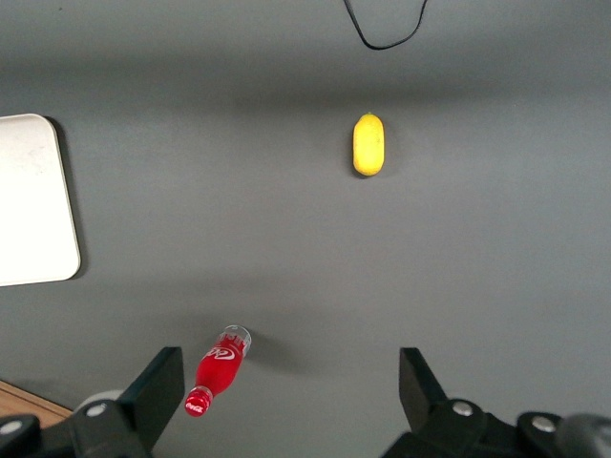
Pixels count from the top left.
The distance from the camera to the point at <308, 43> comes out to 53.7 centimetres.
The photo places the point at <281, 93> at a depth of 54.9 centimetres.
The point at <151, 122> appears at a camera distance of 56.3 centimetres.
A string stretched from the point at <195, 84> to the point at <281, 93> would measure 12.6 centimetres.
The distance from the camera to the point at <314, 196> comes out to 57.1 centimetres.
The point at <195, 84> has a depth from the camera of 55.2 centimetres.
